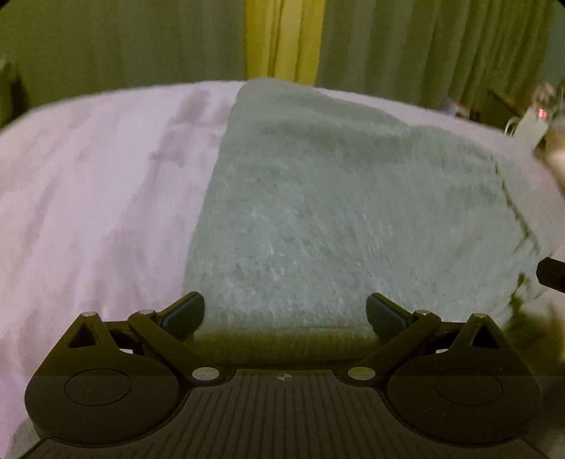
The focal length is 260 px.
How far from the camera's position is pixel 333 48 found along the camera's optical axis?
873 millimetres

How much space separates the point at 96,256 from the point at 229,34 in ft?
3.268

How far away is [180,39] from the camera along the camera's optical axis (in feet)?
2.522

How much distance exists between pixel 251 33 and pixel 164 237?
969 millimetres

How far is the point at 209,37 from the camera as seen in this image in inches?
31.08

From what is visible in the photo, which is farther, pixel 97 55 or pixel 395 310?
pixel 97 55

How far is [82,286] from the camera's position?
0.502 feet

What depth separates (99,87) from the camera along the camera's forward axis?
805mm

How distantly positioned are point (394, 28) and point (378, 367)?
1.231 m

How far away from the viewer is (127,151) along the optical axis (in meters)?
0.245

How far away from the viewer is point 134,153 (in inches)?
9.58

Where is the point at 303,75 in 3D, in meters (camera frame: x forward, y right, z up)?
(0.957, 0.078, 0.644)

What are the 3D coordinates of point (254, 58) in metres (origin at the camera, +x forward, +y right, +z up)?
(0.878, -0.117, 0.683)

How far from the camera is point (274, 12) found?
0.728 meters

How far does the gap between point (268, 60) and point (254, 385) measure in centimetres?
108.9

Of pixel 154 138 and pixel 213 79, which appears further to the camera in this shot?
pixel 213 79

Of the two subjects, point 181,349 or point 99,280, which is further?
point 99,280

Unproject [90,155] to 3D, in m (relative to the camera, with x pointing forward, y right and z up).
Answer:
(0.240, -0.228, 0.090)

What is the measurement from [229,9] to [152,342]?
1.086 metres

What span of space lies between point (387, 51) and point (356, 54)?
0.474ft

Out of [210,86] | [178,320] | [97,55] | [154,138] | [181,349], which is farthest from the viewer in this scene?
[97,55]

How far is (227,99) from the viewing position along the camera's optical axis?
0.331 meters

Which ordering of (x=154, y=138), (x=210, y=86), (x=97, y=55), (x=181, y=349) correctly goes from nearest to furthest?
(x=181, y=349) → (x=154, y=138) → (x=210, y=86) → (x=97, y=55)
